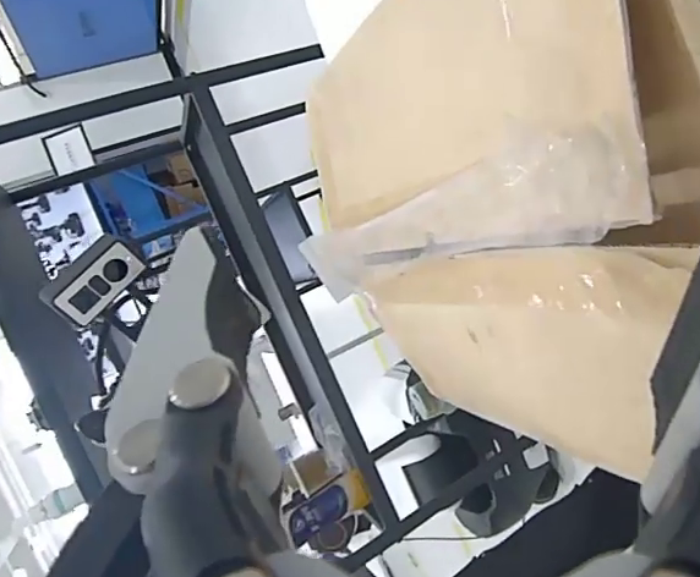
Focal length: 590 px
1. checking depth order, pixel x=580, y=408 or pixel x=164, y=567 nearer the camera?
a) pixel x=580, y=408
b) pixel x=164, y=567
b) pixel x=164, y=567
2. I need to know which is nearer the camera, pixel x=444, y=135 or pixel x=224, y=472.
a) pixel x=444, y=135
b) pixel x=224, y=472
b) pixel x=224, y=472
3. Work out how far pixel x=365, y=133 is from the camera's viewpoint.
a) 32cm
b) 59cm
a) 32cm
4. From pixel x=444, y=135, how far is pixel x=531, y=89?
a) 3cm
b) 4cm
c) 7cm
c) 7cm
5. Next: depth of pixel x=531, y=89 minus depth of pixel x=236, y=419.
a) 2cm
b) 15cm
c) 4cm
d) 7cm
d) 7cm
6. Checking: how far is pixel x=164, y=567 from pixel x=224, y=472? No need to be exact.
1cm
7. what's the real distance pixel x=365, y=133 to pixel x=236, y=419
a) 40cm
b) 25cm
c) 15cm
b) 25cm
